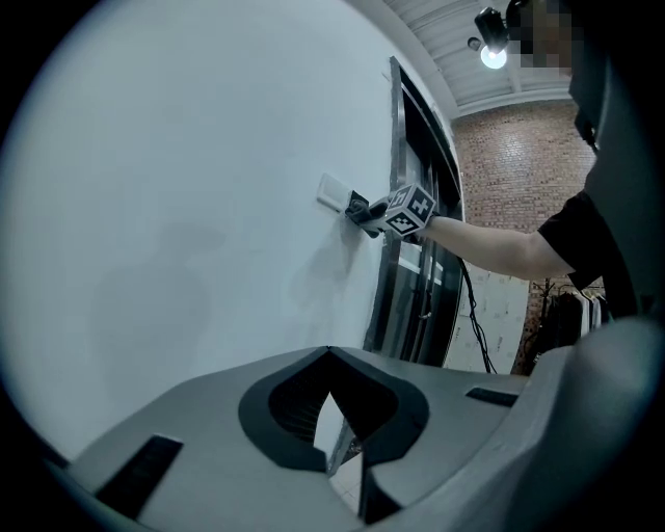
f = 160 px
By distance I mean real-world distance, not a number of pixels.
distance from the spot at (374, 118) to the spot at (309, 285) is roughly 0.74 m
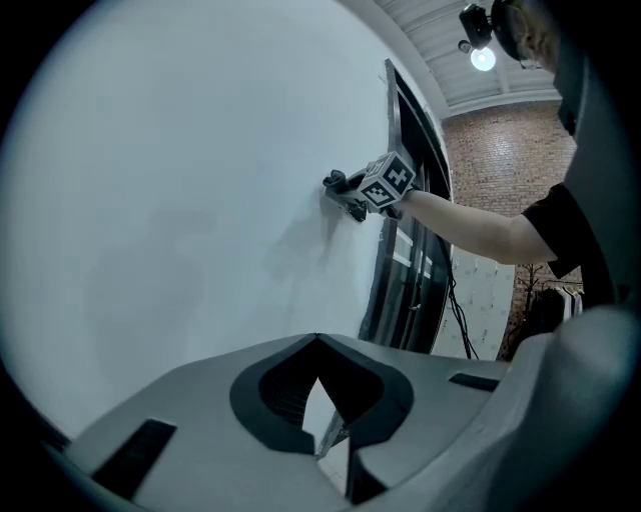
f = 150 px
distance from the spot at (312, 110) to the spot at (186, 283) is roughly 0.55 m
